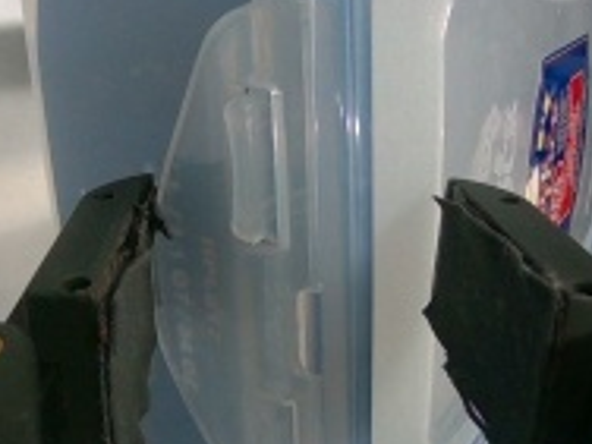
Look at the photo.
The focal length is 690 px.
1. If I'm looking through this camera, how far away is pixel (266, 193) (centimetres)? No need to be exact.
Pixel (266, 193) sits about 10 centimetres away.
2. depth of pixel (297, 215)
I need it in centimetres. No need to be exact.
Its depth is about 9 centimetres.
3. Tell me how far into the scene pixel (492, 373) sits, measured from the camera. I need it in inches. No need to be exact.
That's 4 inches.
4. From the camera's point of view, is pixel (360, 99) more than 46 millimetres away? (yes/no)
Yes
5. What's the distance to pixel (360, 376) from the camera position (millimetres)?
The camera is 99 millimetres from pixel (360, 376).
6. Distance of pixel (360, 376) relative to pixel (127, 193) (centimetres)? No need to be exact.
4 centimetres
